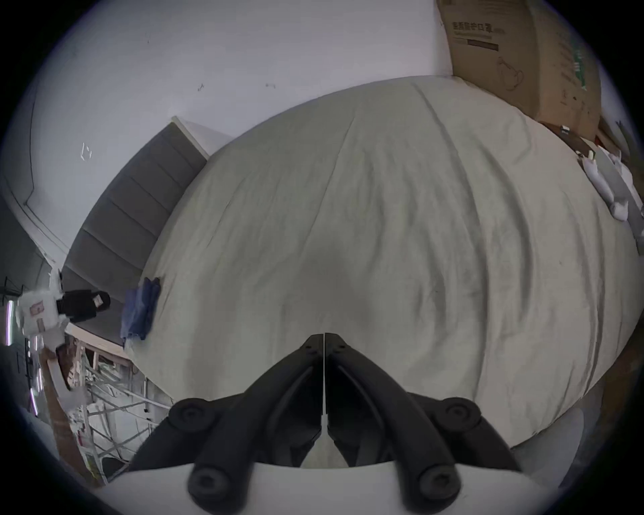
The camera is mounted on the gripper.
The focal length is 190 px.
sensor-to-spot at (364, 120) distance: 15.5 in
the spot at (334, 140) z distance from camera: 15.1 in
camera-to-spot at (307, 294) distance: 8.7 in
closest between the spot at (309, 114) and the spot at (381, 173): the spot at (381, 173)
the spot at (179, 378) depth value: 9.1 in
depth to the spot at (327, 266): 9.0 in
